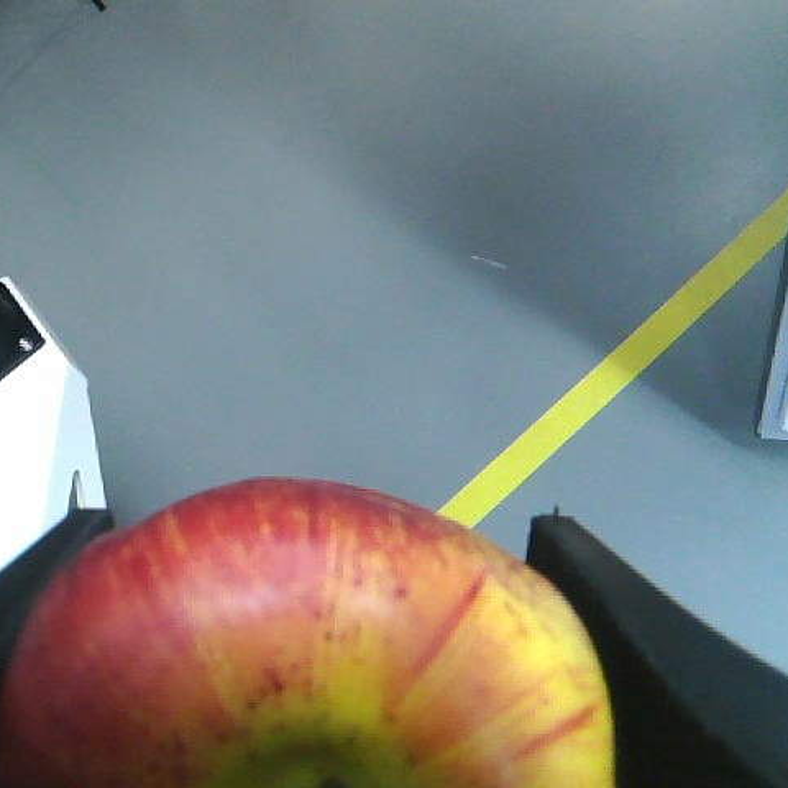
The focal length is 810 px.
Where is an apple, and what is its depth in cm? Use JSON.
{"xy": [309, 642], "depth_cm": 8.3}
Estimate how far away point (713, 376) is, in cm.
116.8
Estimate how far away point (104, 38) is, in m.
2.33
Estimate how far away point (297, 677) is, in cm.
8.1
